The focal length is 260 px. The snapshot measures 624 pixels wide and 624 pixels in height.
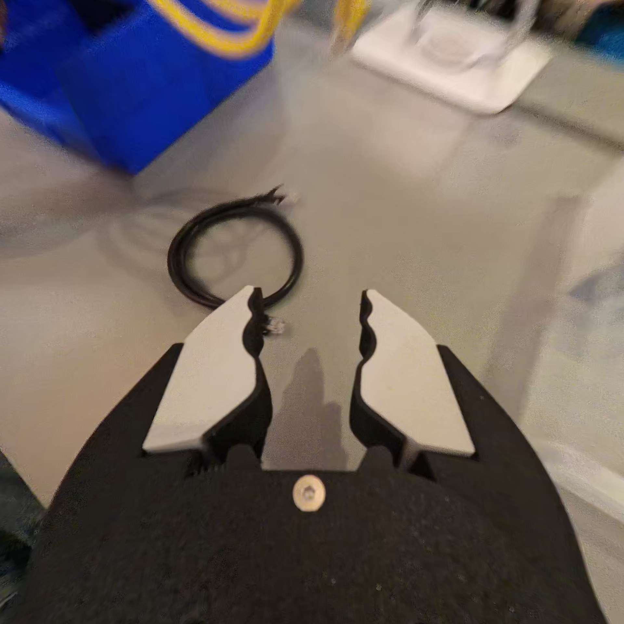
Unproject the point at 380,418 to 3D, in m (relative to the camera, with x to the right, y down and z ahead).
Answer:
(0.017, 0.027, 0.067)

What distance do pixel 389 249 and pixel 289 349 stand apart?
0.13m

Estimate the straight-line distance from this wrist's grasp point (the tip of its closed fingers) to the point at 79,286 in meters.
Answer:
0.22

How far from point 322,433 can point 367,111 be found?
0.37 meters

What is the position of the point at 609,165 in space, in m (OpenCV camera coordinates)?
(0.325, -0.160, 0.287)

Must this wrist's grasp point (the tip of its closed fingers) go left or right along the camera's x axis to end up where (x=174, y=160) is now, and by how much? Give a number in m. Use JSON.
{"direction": "left", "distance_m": 0.153}

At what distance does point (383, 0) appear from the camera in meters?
0.43

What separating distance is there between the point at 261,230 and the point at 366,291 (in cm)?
16.7

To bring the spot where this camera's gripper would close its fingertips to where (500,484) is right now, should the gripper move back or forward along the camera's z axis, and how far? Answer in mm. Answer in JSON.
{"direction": "back", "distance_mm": 89}

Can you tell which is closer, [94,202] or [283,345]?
[283,345]

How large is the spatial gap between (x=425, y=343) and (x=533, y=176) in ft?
1.04

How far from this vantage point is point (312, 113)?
1.055ft

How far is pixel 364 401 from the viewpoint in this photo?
0.07 meters

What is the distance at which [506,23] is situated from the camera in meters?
1.40

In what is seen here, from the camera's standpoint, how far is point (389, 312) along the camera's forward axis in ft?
0.35

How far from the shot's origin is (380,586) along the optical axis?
39 millimetres

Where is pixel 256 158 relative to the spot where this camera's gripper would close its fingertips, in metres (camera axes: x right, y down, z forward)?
(-0.062, -0.162, 0.150)

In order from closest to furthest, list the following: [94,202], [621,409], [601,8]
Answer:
[621,409] < [94,202] < [601,8]

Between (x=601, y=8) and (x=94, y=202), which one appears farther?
(x=601, y=8)

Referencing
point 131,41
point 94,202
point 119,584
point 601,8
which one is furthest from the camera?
point 601,8

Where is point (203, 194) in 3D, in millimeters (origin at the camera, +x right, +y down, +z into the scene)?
(-113, -122, 272)

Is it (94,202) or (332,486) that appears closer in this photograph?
(332,486)

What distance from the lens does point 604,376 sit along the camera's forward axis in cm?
20.2

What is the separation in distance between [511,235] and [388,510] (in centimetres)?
29.4

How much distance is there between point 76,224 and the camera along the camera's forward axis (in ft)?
0.84

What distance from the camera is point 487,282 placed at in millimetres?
234

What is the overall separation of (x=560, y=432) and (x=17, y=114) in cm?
57.6
